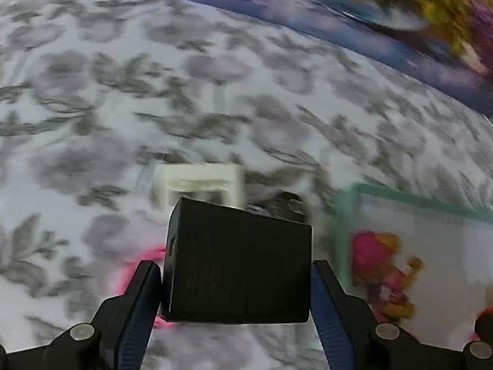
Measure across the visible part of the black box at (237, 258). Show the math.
Real size ≈ 3.8 cm
Edge pixels: (234, 323), (240, 210)
Size in the image = √((240 − 234)² + (323 − 210)²) = 113 px
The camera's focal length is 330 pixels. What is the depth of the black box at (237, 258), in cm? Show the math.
Depth = focal length × real size ÷ size in the image = 330 × 3.8 ÷ 113 = 11.1 cm
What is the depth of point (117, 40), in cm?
31.5
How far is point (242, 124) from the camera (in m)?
0.279
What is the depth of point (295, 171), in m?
0.282
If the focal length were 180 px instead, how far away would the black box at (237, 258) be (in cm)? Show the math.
Depth = focal length × real size ÷ size in the image = 180 × 3.8 ÷ 113 = 6.1 cm
